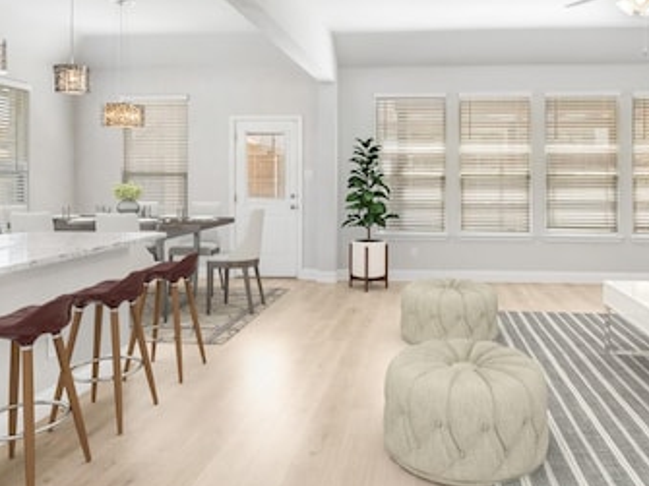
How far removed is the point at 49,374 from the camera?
3700 mm

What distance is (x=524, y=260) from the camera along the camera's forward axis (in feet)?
24.2

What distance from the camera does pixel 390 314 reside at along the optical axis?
18.9 ft

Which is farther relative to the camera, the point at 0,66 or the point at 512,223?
the point at 512,223

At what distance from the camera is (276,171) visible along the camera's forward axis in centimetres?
776

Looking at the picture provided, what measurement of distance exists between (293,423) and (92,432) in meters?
0.99

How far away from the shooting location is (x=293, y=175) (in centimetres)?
771

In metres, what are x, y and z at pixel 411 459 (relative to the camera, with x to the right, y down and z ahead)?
(0.38, 0.90, 2.67)

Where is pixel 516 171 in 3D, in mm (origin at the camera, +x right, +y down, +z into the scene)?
(2351, -877, 7288)

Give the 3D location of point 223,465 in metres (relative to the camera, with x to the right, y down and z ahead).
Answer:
(-0.43, 0.97, 2.89)

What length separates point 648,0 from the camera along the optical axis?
3461 mm

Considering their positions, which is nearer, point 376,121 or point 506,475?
point 506,475

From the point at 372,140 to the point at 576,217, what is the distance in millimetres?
2638

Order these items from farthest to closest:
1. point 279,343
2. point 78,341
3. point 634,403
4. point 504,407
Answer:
point 279,343
point 78,341
point 634,403
point 504,407

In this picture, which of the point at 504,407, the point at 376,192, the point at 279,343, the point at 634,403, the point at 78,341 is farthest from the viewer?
the point at 376,192

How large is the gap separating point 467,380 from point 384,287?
455cm

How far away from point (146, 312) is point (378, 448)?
11.7ft

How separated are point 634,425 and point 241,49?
5924mm

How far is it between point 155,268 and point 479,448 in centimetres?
212

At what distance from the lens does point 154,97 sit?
787 cm

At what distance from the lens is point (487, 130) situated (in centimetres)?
728

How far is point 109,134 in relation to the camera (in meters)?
8.01

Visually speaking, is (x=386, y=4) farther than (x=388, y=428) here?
Yes
